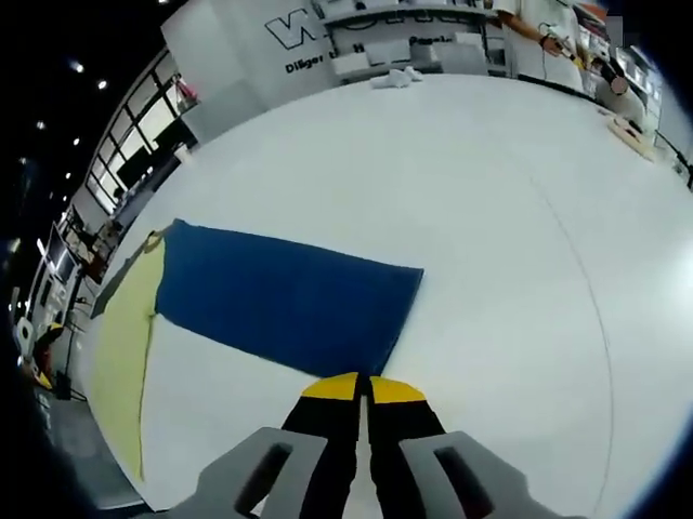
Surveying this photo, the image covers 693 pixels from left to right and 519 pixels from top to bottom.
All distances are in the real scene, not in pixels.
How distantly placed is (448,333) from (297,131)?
477 millimetres

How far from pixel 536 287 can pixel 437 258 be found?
0.252 feet

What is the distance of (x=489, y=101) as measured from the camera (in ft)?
1.091

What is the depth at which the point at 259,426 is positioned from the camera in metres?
0.118

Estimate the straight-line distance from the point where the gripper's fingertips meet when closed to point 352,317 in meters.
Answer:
0.035

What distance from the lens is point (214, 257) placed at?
0.224 m

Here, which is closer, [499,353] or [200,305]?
[499,353]

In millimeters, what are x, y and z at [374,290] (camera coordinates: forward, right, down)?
(152, 10, 13)

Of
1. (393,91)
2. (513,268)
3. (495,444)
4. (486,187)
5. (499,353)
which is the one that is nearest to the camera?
(495,444)

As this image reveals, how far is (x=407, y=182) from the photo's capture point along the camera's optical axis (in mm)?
214

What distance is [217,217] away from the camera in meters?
0.284

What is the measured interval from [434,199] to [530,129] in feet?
0.901

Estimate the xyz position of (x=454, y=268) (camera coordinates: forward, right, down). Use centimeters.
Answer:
(15.0, 6.5, -0.2)

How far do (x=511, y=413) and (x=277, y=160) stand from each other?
1.391ft

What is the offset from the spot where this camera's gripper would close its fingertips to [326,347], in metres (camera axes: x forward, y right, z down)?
(0.011, -0.032, -0.007)

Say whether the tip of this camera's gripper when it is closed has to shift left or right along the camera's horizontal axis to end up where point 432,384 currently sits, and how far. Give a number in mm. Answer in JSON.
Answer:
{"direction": "right", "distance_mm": 30}

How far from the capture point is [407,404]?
76 millimetres

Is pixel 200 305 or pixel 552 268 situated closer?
pixel 552 268

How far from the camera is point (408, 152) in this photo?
0.811 feet

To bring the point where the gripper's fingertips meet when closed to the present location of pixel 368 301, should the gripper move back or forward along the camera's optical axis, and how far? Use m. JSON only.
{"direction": "forward", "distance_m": 0.021}

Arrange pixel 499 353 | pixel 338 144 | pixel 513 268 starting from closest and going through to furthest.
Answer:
pixel 499 353
pixel 513 268
pixel 338 144

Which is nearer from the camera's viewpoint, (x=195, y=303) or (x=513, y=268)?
(x=513, y=268)

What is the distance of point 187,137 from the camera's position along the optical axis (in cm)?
170.8

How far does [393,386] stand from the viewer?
0.300 ft

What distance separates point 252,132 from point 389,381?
74.9 centimetres

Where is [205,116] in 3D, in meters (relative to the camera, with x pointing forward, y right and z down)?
(0.814, -0.838, -0.845)

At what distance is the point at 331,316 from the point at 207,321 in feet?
0.420
